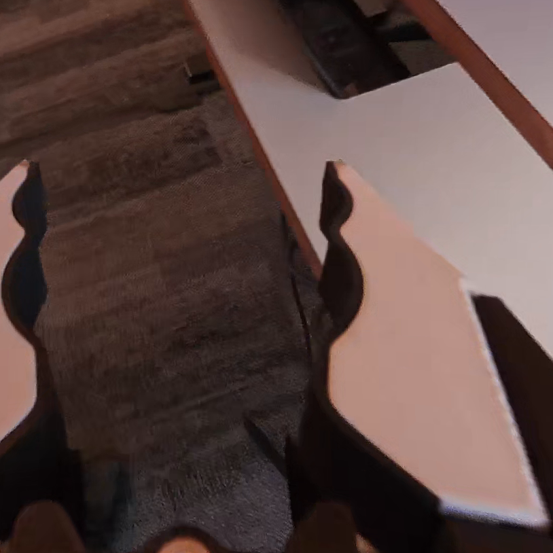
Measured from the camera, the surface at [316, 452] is 81 mm away.
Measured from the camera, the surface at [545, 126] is 385 mm away.
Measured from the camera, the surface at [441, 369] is 84 mm away.
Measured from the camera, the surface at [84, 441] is 1029 mm away.
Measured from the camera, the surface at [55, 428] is 71 mm away.
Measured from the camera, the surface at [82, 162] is 1295 mm away.
